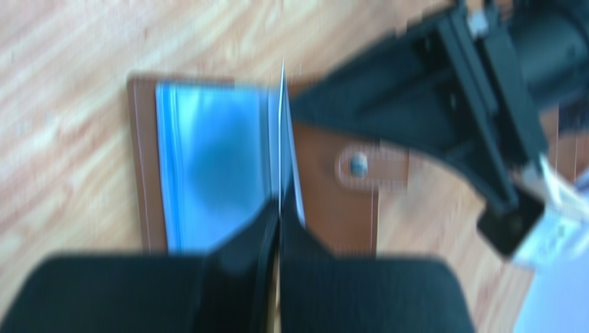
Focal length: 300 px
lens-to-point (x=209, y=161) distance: 16cm
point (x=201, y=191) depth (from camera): 17cm
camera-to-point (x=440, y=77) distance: 13cm
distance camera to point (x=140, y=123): 15cm
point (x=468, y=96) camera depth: 13cm
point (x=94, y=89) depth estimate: 14cm
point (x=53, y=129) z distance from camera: 14cm
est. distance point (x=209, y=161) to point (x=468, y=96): 13cm
